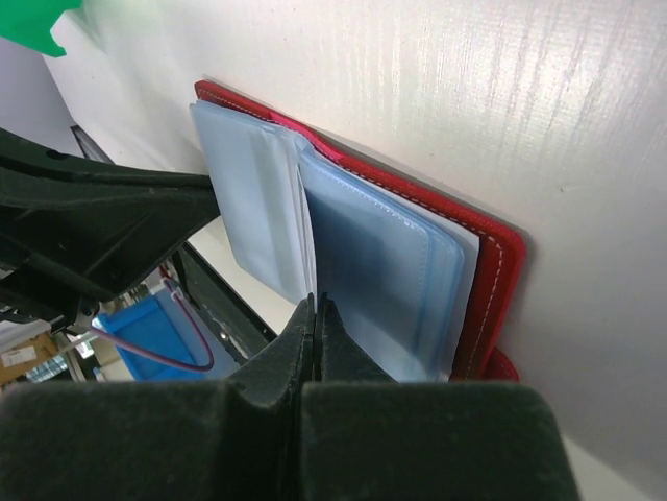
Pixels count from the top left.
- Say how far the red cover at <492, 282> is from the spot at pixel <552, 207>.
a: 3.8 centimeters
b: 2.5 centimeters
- b
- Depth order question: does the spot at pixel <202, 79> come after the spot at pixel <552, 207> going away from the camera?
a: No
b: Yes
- b
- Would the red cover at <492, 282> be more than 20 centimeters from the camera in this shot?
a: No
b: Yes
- a
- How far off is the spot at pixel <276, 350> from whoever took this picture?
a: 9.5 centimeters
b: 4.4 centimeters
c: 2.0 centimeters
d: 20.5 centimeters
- a
